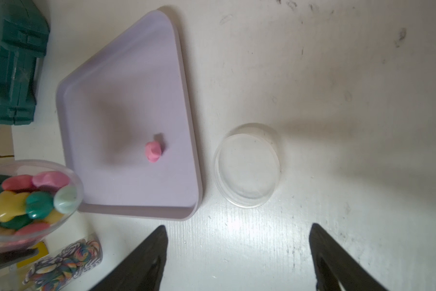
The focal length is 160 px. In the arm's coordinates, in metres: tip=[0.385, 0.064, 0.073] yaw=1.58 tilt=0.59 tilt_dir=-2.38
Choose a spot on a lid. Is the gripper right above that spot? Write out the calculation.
Lid: pixel (247, 166)
Going straight down, the gripper lands at: (262, 198)
Offset right in the image ≈ -0.017 m
Offset up in the image ≈ 0.025 m
Image right, in the arm's axes = (cos(yaw), sin(yaw)) = (cos(1.58), sin(1.58)) = (-0.009, 1.000)
Image up, in the arm's axes = (-sin(yaw), cos(yaw)) = (-1.000, -0.009)
Move = offset right * image right + offset up * image up = -0.017 * (-0.009, 1.000) + 0.025 * (-1.000, -0.009) = (-0.025, -0.017) m
New position = tip + move = (0.385, 0.064) + (-0.025, -0.017) = (0.360, 0.047) m
Length of the move = sqrt((-0.025)^2 + (-0.017)^2) = 0.030 m
Lined up (within 0.02 m)? 0.030 >= 0.02, so no
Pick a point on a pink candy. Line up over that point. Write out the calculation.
Pink candy: pixel (153, 150)
Going straight down, the gripper lands at: (262, 198)
Offset right in the image ≈ -0.131 m
Offset up in the image ≈ 0.035 m
Image right, in the arm's axes = (cos(yaw), sin(yaw)) = (cos(1.58), sin(1.58)) = (-0.009, 1.000)
Image up, in the arm's axes = (-sin(yaw), cos(yaw)) = (-1.000, -0.009)
Move = offset right * image right + offset up * image up = -0.131 * (-0.009, 1.000) + 0.035 * (-1.000, -0.009) = (-0.034, -0.131) m
New position = tip + move = (0.385, 0.064) + (-0.034, -0.131) = (0.351, -0.067) m
Length of the move = sqrt((-0.034)^2 + (-0.131)^2) = 0.135 m
Lined up before the move (within 0.02 m)? 0.135 >= 0.02, so no
